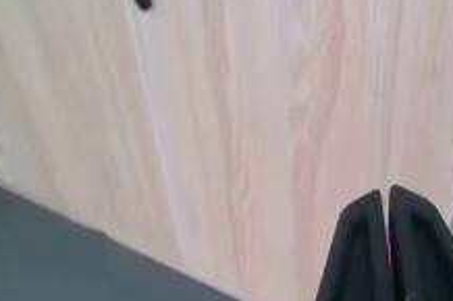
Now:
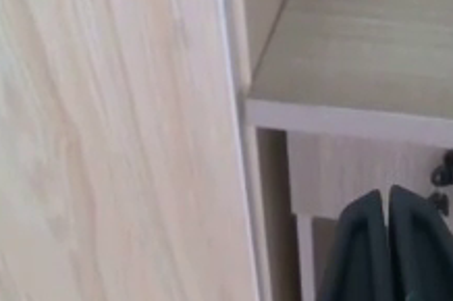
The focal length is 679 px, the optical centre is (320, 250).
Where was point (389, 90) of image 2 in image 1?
out of view
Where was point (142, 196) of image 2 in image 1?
[379, 97]
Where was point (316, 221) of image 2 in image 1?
out of view
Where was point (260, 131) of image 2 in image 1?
out of view
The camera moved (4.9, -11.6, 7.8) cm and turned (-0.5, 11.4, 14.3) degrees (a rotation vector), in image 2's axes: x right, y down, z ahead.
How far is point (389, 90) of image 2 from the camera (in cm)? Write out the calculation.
Same point in image 1: out of view, so can't triangulate
Depth ≈ 57.6 cm
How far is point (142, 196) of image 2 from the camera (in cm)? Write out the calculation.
Same point in image 1: (379, 97)
Lens distortion: small
Without the rotation = (379, 97) rotated by (0.5, -11.4, -14.3) degrees = (204, 97)
Parallax in y = 97 - 196 = -99 px
Pixels from centre = 97 - 250 = -153 px
Depth = (focal length · move down - pixels from centre · move ahead) / parallax = (679 · (-11.6) - (-153) · 7.8) / (-99) = (-7876.4 - (-1193.4)) / (-99) = -6683 / (-99) = 67.5 cm
